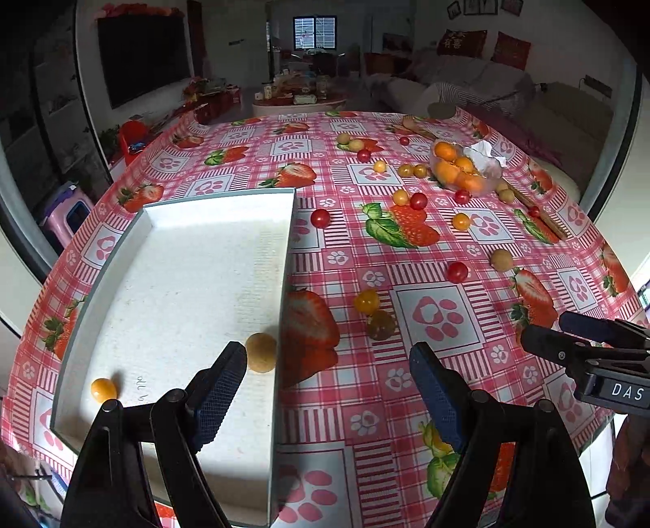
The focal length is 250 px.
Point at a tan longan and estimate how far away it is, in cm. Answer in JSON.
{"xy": [261, 351], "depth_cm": 15.3}
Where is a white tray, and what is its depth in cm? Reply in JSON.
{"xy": [122, 260], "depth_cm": 21.5}
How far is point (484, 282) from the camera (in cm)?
22.0
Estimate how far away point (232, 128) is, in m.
0.514
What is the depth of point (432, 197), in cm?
31.1
